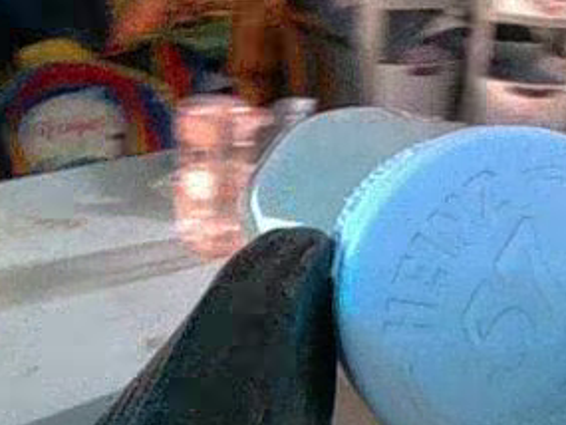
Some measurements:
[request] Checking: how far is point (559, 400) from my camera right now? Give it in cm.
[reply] 8.7 cm
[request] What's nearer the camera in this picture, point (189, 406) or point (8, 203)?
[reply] point (189, 406)
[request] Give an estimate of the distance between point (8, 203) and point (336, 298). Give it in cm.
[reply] 104.8 cm
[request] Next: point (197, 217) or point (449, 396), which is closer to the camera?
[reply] point (449, 396)
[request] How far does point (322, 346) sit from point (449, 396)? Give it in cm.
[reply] 1.5 cm
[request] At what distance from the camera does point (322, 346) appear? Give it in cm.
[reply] 8.9 cm
